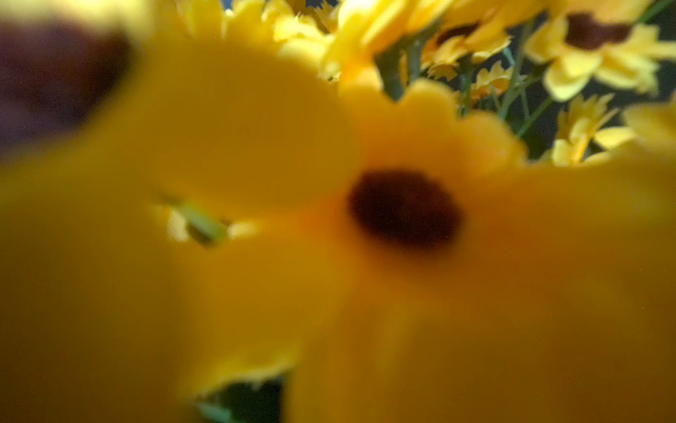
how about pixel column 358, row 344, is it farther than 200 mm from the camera no
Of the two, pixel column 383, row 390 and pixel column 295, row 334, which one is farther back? pixel column 295, row 334
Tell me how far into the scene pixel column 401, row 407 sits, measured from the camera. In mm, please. 44
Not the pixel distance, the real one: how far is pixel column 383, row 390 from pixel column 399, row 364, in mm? 17
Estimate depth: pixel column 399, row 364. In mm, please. 62
